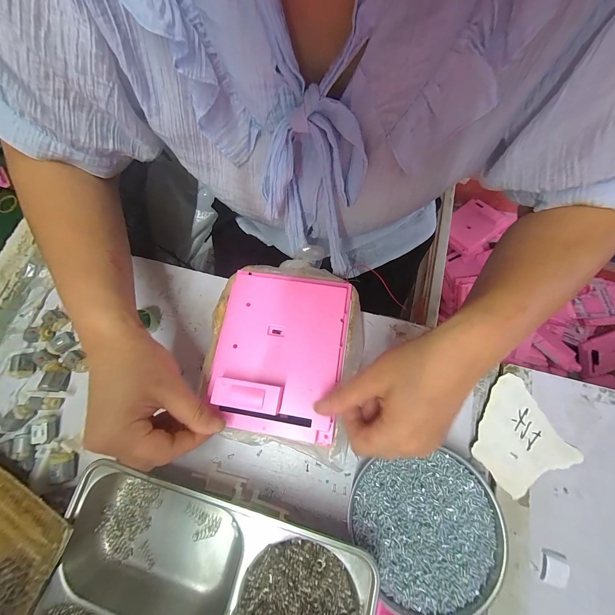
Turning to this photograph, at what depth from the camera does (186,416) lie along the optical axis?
21.1cm

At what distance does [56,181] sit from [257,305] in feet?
0.75

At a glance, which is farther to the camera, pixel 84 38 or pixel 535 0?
pixel 84 38

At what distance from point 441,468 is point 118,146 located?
439 mm

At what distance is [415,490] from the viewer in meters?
0.26

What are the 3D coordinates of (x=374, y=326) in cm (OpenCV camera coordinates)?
(8.0, 2.3, 31.3)

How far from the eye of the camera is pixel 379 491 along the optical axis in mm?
258

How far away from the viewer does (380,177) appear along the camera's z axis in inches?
8.94

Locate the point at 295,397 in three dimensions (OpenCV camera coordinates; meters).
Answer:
(-0.012, 0.084, 0.242)

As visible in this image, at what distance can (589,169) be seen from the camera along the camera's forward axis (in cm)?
18.9

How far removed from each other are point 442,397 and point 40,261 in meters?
0.51

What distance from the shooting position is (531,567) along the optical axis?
23.9 cm

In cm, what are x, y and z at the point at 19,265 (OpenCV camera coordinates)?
(-39.0, -5.6, 35.2)

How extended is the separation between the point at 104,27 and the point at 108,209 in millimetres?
154

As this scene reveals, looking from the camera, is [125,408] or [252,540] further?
[252,540]

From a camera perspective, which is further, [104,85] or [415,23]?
[104,85]

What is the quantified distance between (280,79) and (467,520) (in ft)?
1.30

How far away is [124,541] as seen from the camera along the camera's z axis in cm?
25.8

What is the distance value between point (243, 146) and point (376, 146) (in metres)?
0.11

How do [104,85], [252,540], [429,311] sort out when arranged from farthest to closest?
[429,311] > [252,540] > [104,85]

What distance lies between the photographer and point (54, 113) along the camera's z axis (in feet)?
0.68

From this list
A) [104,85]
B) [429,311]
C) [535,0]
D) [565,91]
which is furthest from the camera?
[429,311]

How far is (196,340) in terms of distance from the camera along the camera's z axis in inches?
12.66
